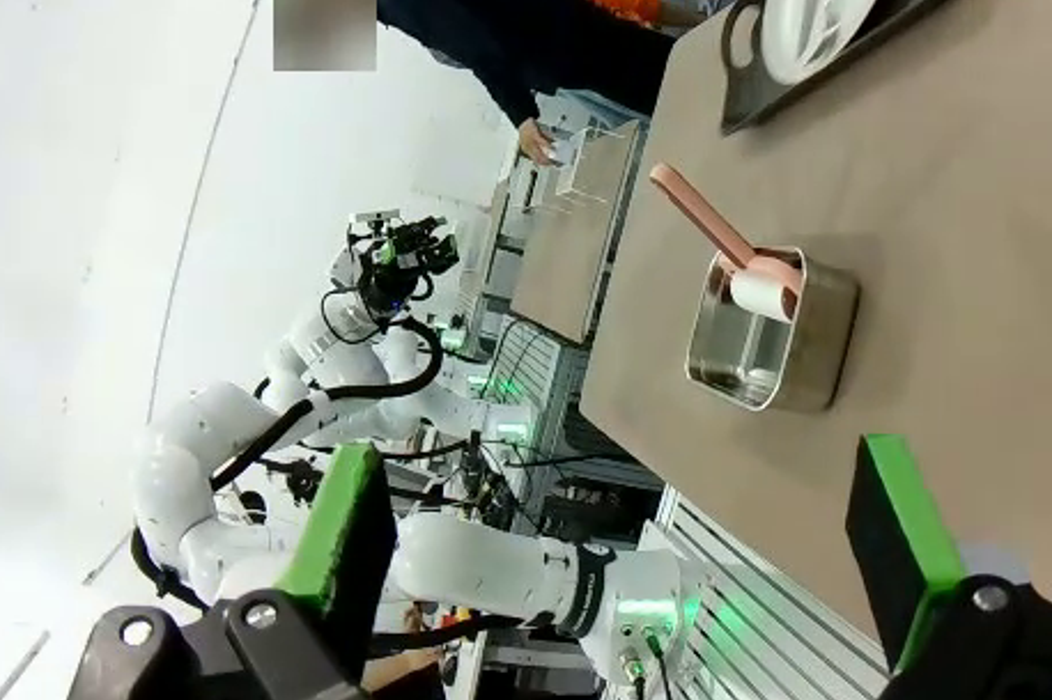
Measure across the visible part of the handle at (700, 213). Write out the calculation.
True size ≈ 11.0 cm
Opposite edges: (654, 167), (750, 263)
Apparent size = √((750 - 654)² + (263 - 167)²) = 136 px
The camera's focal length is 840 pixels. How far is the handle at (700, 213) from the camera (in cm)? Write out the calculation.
Depth = focal length · true size / apparent size = 840 · 11.0 / 136 = 67.9 cm
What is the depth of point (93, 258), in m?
3.479
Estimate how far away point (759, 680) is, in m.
0.822
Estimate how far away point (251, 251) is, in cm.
376.1
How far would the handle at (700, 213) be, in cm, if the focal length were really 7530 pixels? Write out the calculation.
Depth = focal length · true size / apparent size = 7530 · 11.0 / 136 = 609.0 cm
